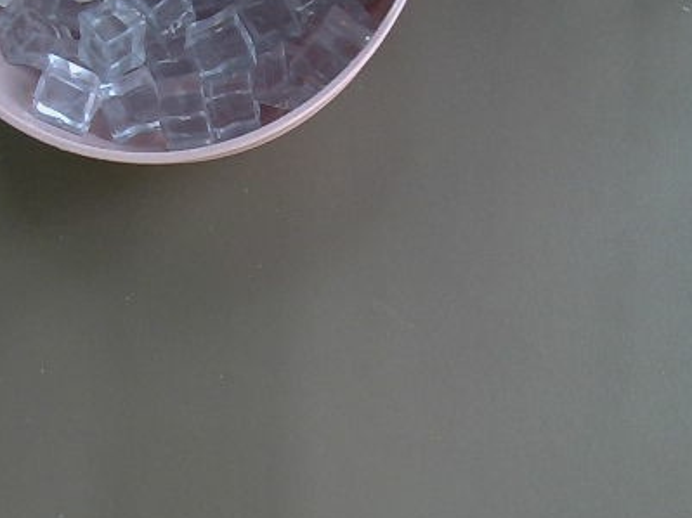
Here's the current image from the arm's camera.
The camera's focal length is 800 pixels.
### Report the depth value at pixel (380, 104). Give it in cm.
38.8 centimetres

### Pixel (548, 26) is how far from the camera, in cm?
39.1 centimetres

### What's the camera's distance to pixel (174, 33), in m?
0.337 metres

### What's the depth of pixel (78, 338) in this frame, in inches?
15.0 inches

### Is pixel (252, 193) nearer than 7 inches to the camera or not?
no

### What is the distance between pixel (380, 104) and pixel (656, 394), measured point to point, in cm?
18.6 centimetres

